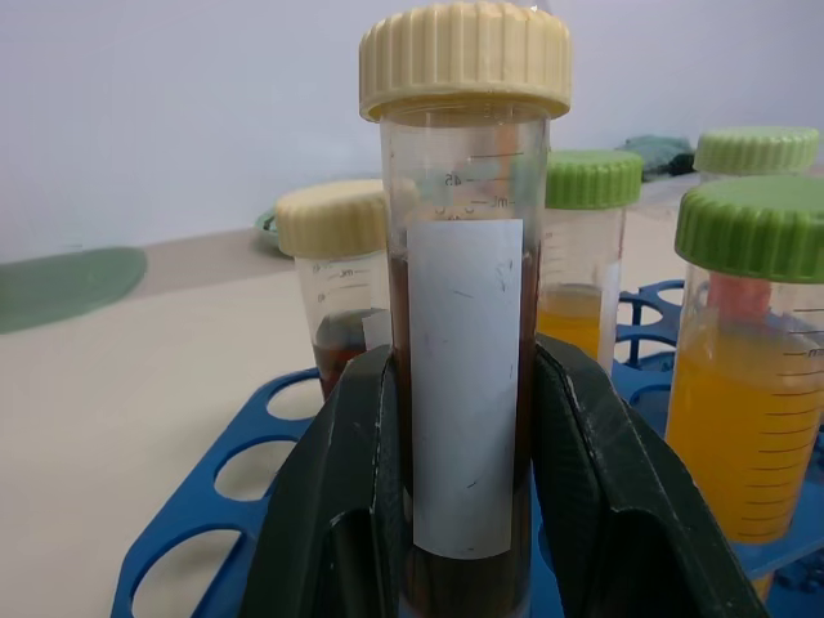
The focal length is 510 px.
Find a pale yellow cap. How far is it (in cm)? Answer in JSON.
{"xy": [458, 48], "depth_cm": 6.5}
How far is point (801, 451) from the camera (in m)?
0.11
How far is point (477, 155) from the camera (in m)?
0.07
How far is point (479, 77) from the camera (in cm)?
6.6
